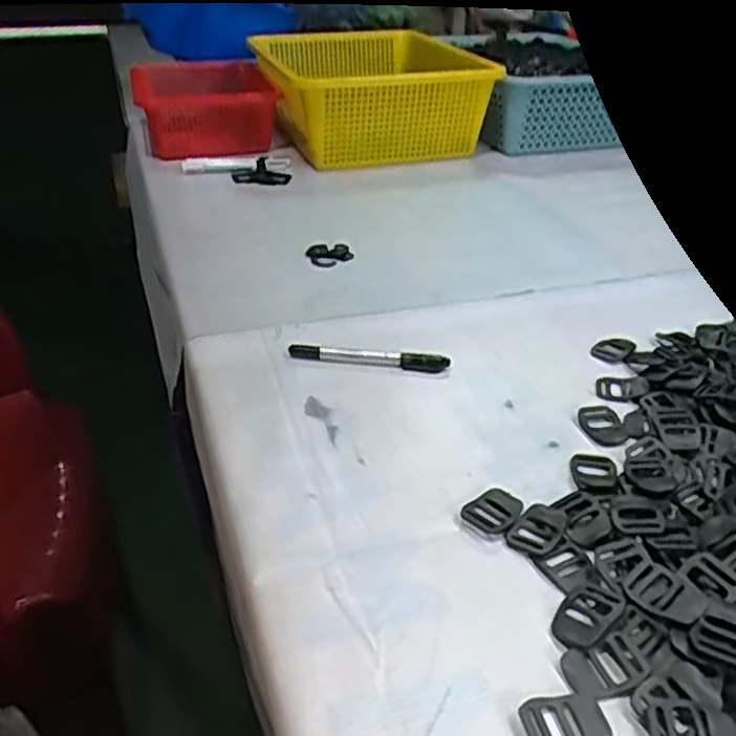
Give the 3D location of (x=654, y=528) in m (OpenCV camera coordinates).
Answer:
(0.167, 0.094, 0.409)

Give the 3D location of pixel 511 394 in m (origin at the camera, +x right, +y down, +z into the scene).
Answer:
(0.113, 0.021, 0.553)

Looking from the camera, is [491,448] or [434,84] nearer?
[491,448]

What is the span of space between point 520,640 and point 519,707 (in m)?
0.039

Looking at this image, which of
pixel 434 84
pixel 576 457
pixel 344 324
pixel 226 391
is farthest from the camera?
pixel 434 84

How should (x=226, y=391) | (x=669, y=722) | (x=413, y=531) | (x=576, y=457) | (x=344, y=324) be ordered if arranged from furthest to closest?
(x=344, y=324) → (x=226, y=391) → (x=576, y=457) → (x=413, y=531) → (x=669, y=722)

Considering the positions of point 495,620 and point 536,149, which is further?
point 536,149

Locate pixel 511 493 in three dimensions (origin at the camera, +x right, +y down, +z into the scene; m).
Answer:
(0.093, 0.081, 0.454)

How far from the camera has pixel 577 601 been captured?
37.5 centimetres

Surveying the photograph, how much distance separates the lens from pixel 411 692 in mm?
339

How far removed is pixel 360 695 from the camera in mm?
337

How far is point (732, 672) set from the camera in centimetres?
33.3

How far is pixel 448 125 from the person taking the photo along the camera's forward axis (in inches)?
43.05

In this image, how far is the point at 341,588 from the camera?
0.391 metres

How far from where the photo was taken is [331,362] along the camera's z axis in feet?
1.908

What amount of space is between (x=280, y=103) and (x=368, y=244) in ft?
1.471

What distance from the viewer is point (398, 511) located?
1.456 feet

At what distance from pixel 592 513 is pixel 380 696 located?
17.4 centimetres

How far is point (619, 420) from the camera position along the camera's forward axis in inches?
20.45

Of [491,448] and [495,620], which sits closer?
[495,620]

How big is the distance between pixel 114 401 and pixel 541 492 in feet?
2.790

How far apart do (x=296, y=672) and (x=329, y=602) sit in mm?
43

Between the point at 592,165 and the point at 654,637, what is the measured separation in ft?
3.097
